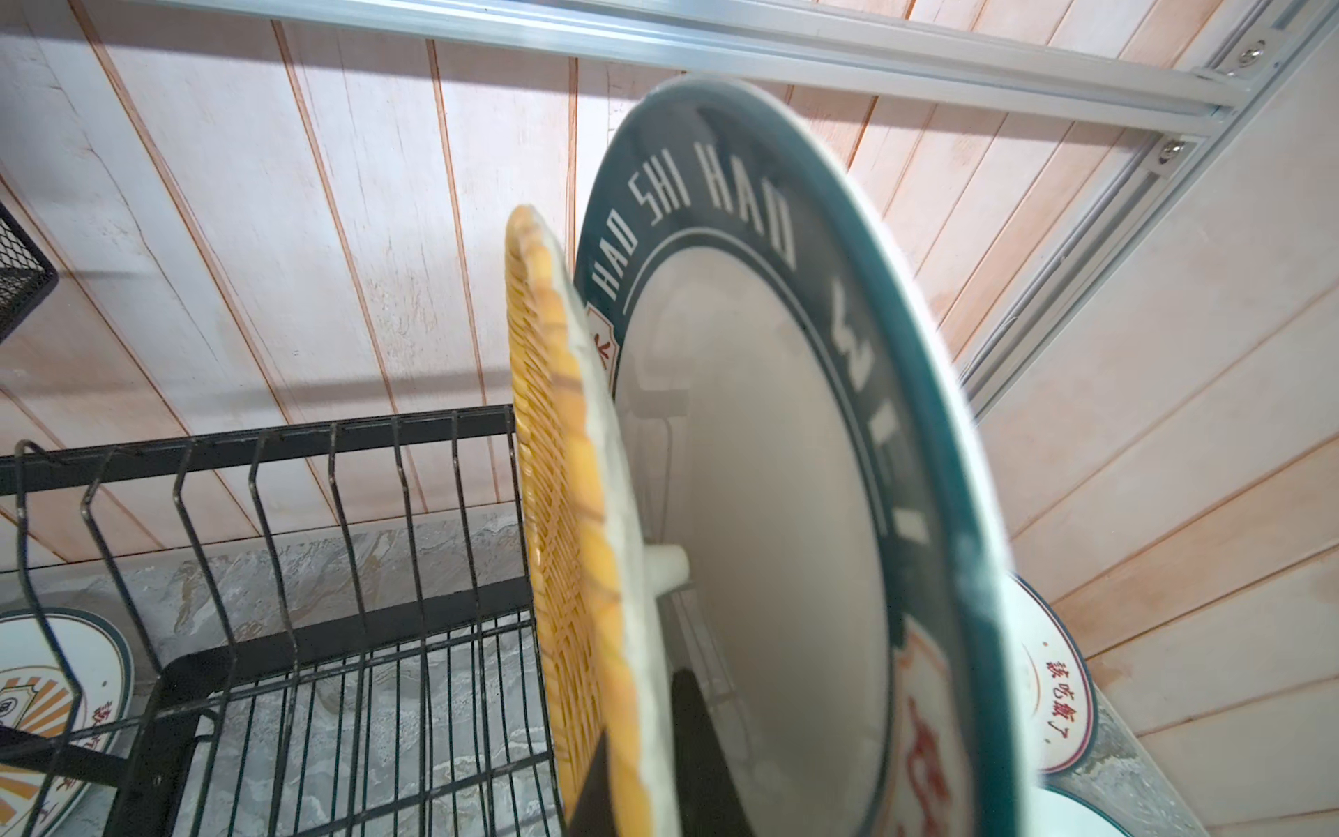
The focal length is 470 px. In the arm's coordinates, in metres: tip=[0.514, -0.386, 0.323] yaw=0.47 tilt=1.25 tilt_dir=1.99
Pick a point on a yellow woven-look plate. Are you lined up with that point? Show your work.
Yellow woven-look plate: at (597, 573)
Spot straight below the gripper: (652, 704)
Gap right in the picture ≈ -0.013 m
Gap up in the picture ≈ 0.005 m
Picture right, in the arm's axes = (cos(yaw), sin(yaw)) = (cos(0.47), sin(0.47)) = (0.892, 0.453)
Picture up, in the arm's axes = (-sin(yaw), cos(yaw)) = (-0.453, 0.892)
Move = gap right · picture right + gap up · picture up = -0.013 · (0.892, 0.453) + 0.005 · (-0.453, 0.892) = (-0.014, -0.001) m
Goal = tip + move = (0.514, -0.386) + (-0.014, -0.001) = (0.500, -0.387) m
Length of the move = √((-0.014)² + (-0.001)²) = 0.014 m
Lined up (within 0.02 m)? 0.014 < 0.02, so yes
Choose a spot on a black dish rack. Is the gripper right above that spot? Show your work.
Black dish rack: at (462, 751)
Spot straight below the gripper: (652, 704)
Gap right in the picture ≈ -0.093 m
Gap up in the picture ≈ 0.056 m (measured parallel to the ground, though from here the point appears below the landing spot)
Picture right, in the arm's axes = (cos(yaw), sin(yaw)) = (cos(0.47), sin(0.47)) = (0.892, 0.453)
Picture up, in the arm's axes = (-sin(yaw), cos(yaw)) = (-0.453, 0.892)
Move = gap right · picture right + gap up · picture up = -0.093 · (0.892, 0.453) + 0.056 · (-0.453, 0.892) = (-0.108, 0.008) m
Goal = tip + move = (0.514, -0.386) + (-0.108, 0.008) = (0.406, -0.378) m
Length of the move = √((-0.108)² + 0.008²) = 0.108 m
Lined up (within 0.02 m)? 0.108 ≥ 0.02, so no
